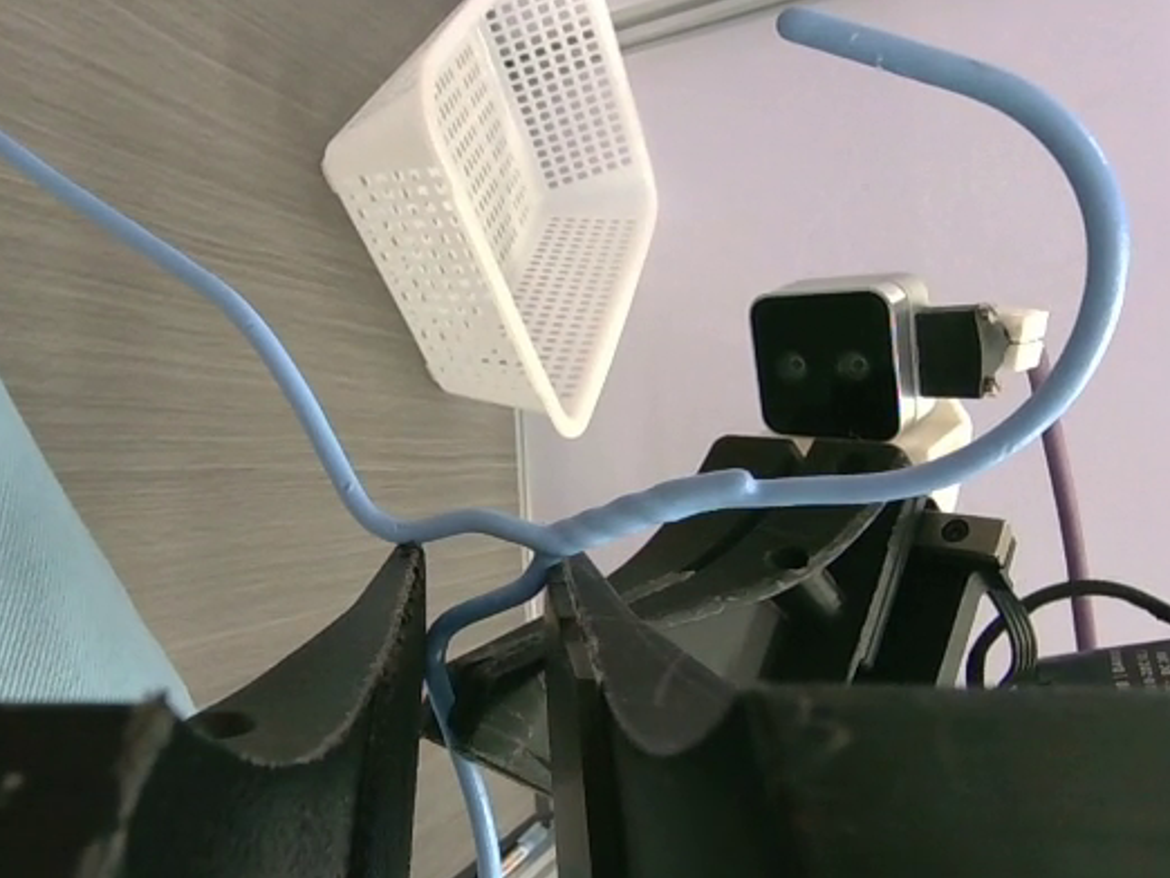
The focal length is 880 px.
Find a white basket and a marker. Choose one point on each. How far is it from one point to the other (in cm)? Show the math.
White basket: pixel (494, 182), depth ≈ 74.5 cm
Marker: pixel (534, 838), depth ≈ 74.4 cm
Difference across the image ≈ 55.8 cm
Depth difference = 74.5 - 74.4 = 0.1 cm
Total distance = √(difference across the image² + depth difference²) = √(55.8² + 0.1²) = 55.8 cm
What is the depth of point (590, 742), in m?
0.089
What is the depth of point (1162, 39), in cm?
64.1
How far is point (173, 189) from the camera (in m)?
0.435
